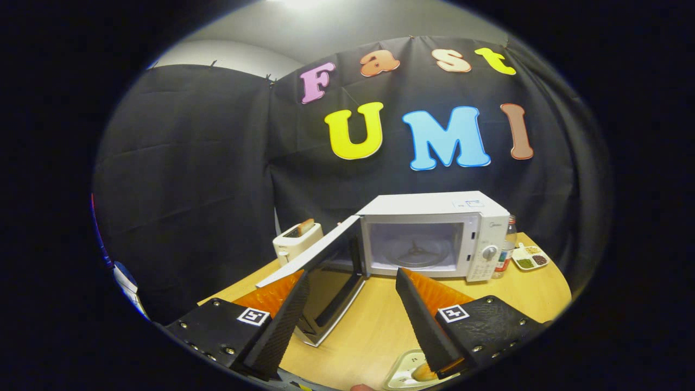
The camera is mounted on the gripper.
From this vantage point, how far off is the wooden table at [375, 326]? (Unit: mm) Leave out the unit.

313

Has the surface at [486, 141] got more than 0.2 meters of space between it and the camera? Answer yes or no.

yes

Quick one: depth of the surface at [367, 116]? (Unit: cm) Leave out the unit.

75.9

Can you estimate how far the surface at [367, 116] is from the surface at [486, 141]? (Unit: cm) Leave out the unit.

56.2

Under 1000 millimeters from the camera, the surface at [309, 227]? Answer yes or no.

yes

